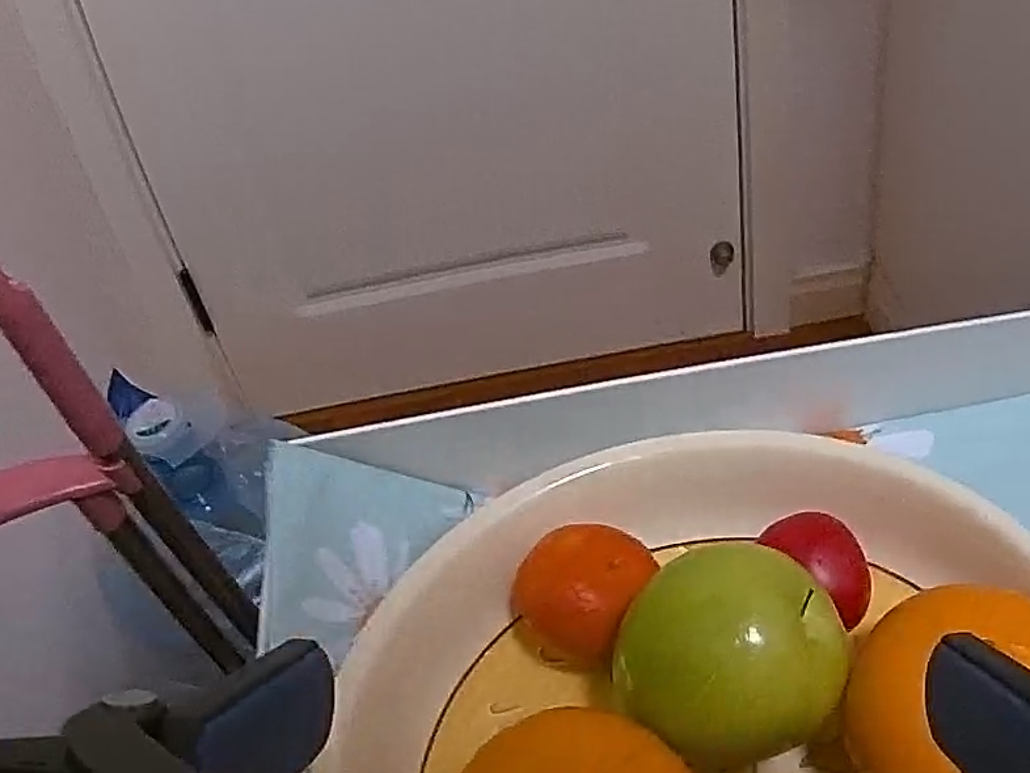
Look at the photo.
Q1. If the big orange at pixel 887,678 were pushed sideways toward the image's nearest edge, would it go left or right?
A1. right

Q2. Moving a pointer rightward across the image, is the big orange at pixel 887,678 reached after the green apple at pixel 729,654?
A2. yes

Q3. Which half of a non-mirrored copy of this photo contains the green apple at pixel 729,654, left or right?
A3. right

